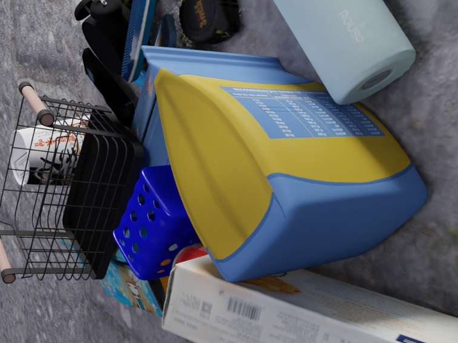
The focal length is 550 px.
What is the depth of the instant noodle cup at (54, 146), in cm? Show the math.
Opposite edges: (11, 150), (80, 150)
True size ≈ 11.0 cm
Size in pixels = 80 - 11 = 69 px
Depth = focal length · true size / size in pixels = 550 · 11.0 / 69 = 87.7 cm
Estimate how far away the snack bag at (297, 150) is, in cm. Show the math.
Opposite edges: (147, 160), (411, 160)
True size ≈ 21.4 cm
Size in pixels = 411 - 147 = 264 px
Depth = focal length · true size / size in pixels = 550 · 21.4 / 264 = 44.6 cm
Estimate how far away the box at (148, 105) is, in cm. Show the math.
Opposite edges: (171, 14), (143, 166)
True size ≈ 18.7 cm
Size in pixels = √((171 - 143)² + (166 - 14)²) = 155 px
Depth = focal length · true size / size in pixels = 550 · 18.7 / 155 = 66.4 cm
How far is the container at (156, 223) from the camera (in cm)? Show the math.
Opposite edges: (134, 187), (169, 274)
True size ≈ 11.3 cm
Size in pixels = √((169 - 134)² + (274 - 187)²) = 94 px
Depth = focal length · true size / size in pixels = 550 · 11.3 / 94 = 66.1 cm
